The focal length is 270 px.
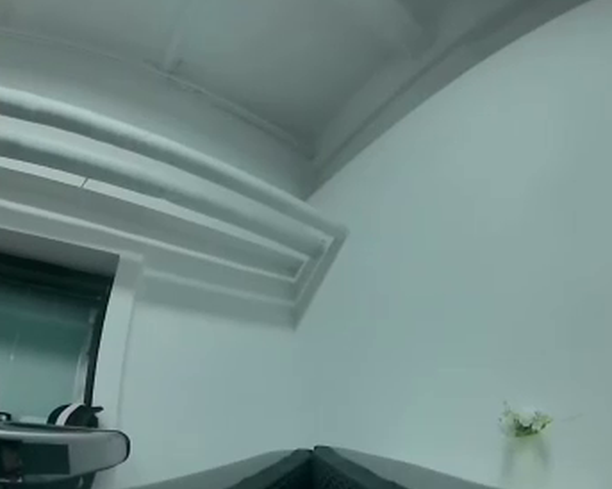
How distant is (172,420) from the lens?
97.8cm

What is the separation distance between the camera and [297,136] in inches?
93.88

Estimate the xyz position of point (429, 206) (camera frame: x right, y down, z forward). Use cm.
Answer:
(52.4, -18.1, 112.2)

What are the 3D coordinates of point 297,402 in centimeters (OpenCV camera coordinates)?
(-5.9, 88.3, 134.2)

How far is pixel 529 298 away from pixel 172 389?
1.468 metres

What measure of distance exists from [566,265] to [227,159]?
6.249 feet

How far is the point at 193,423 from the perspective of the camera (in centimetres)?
102.3

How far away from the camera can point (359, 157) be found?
65.98 inches

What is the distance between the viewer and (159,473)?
2.672ft

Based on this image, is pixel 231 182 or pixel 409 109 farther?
pixel 409 109

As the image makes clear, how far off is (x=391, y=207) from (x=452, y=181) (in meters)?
0.320

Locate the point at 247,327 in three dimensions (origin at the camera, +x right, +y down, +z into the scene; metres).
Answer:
(-0.342, 0.462, 1.466)

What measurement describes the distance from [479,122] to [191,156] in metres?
1.198

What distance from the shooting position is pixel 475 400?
66.2 centimetres

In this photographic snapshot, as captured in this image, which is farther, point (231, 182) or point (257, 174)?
point (257, 174)

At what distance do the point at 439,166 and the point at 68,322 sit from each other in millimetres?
2052

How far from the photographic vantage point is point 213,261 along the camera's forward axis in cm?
155.2

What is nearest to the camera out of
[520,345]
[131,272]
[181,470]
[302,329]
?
[520,345]

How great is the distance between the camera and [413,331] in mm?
958

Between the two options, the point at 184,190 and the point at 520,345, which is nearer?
the point at 520,345

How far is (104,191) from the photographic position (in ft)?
3.899

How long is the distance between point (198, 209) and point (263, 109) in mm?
1249

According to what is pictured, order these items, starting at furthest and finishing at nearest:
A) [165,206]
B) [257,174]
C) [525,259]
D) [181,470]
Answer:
[257,174], [165,206], [181,470], [525,259]
